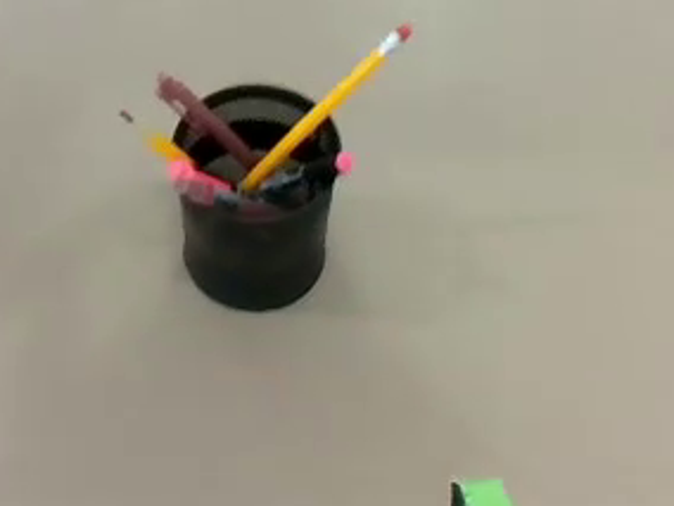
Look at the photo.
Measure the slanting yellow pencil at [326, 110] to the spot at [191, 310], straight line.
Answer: Estimated: 14.4cm.
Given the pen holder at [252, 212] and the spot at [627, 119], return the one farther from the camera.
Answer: That's the spot at [627, 119].
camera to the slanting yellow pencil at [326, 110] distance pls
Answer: Around 40.6cm.
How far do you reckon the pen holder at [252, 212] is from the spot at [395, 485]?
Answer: Best guess: 16.2cm.
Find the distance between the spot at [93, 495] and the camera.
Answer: 41.9cm from the camera.
